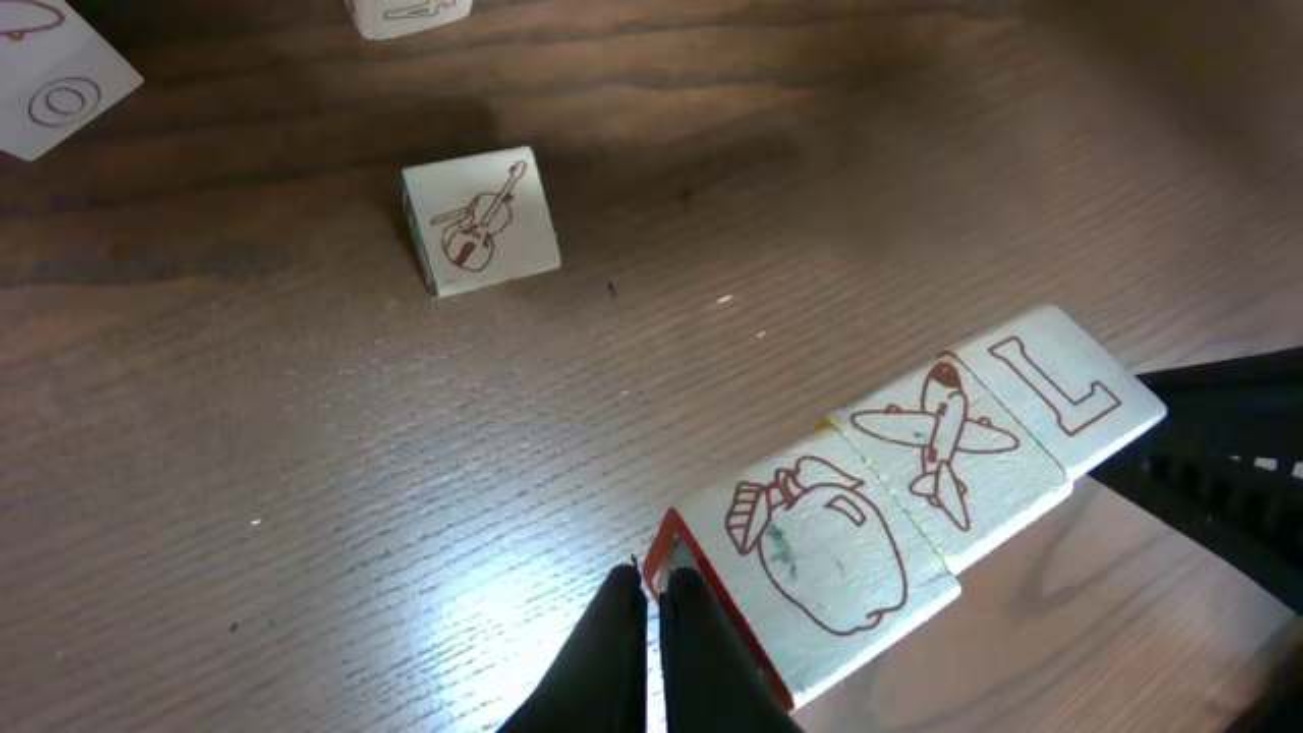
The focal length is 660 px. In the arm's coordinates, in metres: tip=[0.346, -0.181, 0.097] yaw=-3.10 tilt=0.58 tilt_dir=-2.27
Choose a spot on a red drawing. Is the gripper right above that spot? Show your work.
Red drawing: pixel (811, 526)
Where the gripper would land: (506, 468)
Gap right in the picture ≈ 0.020 m
Gap up in the picture ≈ 0.012 m (measured parallel to the ground, though from here the point appears below the landing spot)
Picture right, in the arm's axes = (cos(yaw), sin(yaw)) = (cos(-3.10), sin(-3.10)) = (-0.999, -0.042)
Picture up, in the arm's axes = (-sin(yaw), cos(yaw)) = (0.042, -0.999)
Move = gap right · picture right + gap up · picture up = 0.020 · (-0.999, -0.042) + 0.012 · (0.042, -0.999) = (-0.019, -0.013) m
New position = tip + move = (0.346, -0.181) + (-0.019, -0.013) = (0.327, -0.194) m
Length of the move = √((-0.019)² + (-0.013)²) = 0.023 m
Lined up (within 0.02 m)? 0.023 ≥ 0.02, so no
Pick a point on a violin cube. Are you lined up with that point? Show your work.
Violin cube: pixel (473, 196)
Where the gripper would land: (506, 468)
Gap right in the picture ≈ -0.014 m
Gap up in the picture ≈ 0.071 m
Picture right, in the arm's axes = (cos(yaw), sin(yaw)) = (cos(-3.10), sin(-3.10)) = (-0.999, -0.042)
Picture up, in the arm's axes = (-sin(yaw), cos(yaw)) = (0.042, -0.999)
Move = gap right · picture right + gap up · picture up = -0.014 · (-0.999, -0.042) + 0.071 · (0.042, -0.999) = (0.017, -0.070) m
New position = tip + move = (0.346, -0.181) + (0.017, -0.070) = (0.363, -0.251) m
Length of the move = √(0.017² + (-0.070)²) = 0.072 m
Lined up (within 0.02 m)? 0.072 ≥ 0.02, so no
